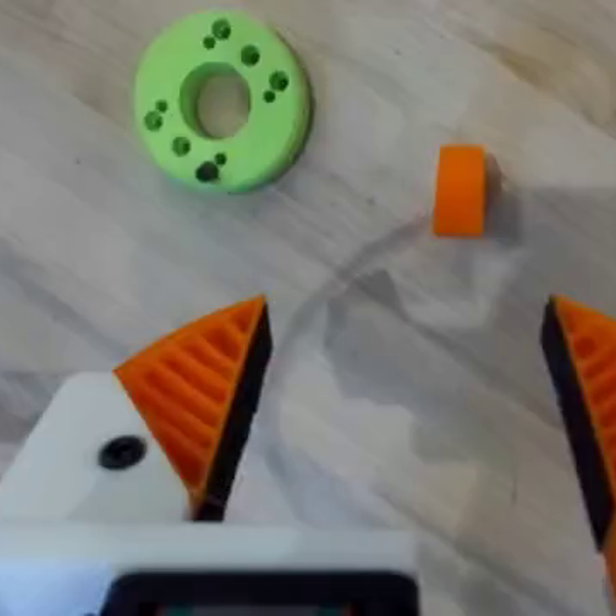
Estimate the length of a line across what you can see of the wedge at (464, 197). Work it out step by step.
Actual size ~ 4.1 cm
Opposite edges: (462, 237), (469, 144)
Size in the image = sqrt((469 - 462)**2 + (237 - 144)**2) = 93 px
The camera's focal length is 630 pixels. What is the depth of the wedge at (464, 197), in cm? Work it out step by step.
Distance = focal length * actual size / size in the image = 630 * 4.1 / 93 = 27.8 cm
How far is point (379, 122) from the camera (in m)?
0.33
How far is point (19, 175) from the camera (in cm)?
35.3
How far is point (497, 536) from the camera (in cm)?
34.6
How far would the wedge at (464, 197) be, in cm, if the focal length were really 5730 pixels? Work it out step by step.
Distance = focal length * actual size / size in the image = 5730 * 4.1 / 93 = 252.6 cm
